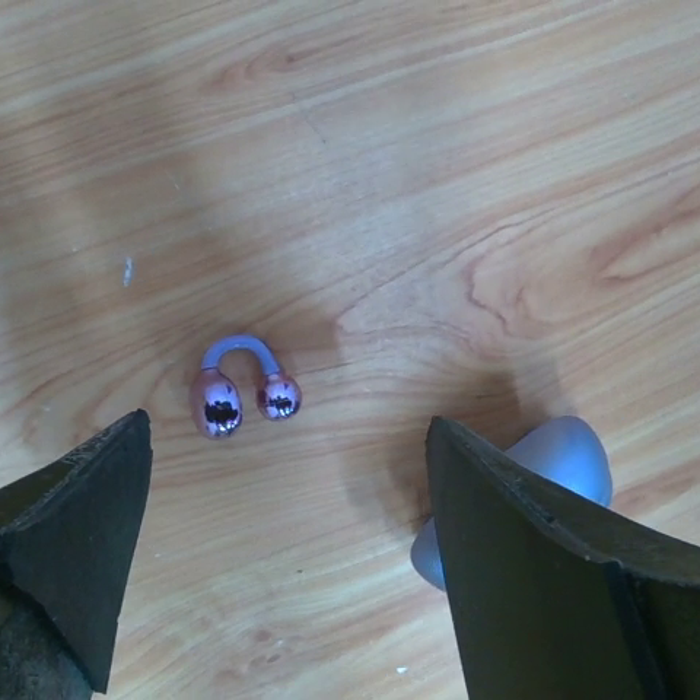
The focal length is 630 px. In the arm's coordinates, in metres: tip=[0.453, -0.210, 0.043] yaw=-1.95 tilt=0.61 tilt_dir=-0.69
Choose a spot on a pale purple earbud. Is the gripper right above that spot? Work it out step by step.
Pale purple earbud: at (212, 397)
Going straight down, the gripper lands at: (271, 398)
Error right in the image ≈ -0.016 m
Error up in the image ≈ 0.003 m
Image right, in the arm's axes = (cos(yaw), sin(yaw)) = (cos(-1.95), sin(-1.95)) = (-0.370, -0.929)
Image up, in the arm's axes = (-sin(yaw), cos(yaw)) = (0.929, -0.370)
Move = error right · image right + error up · image up = -0.016 · (-0.370, -0.929) + 0.003 · (0.929, -0.370) = (0.009, 0.014) m
New position = tip + move = (0.453, -0.210) + (0.009, 0.014) = (0.462, -0.196) m
Length of the move = √(0.009² + 0.014²) = 0.017 m
Lined up (within 0.02 m)? 0.017 < 0.02, so yes
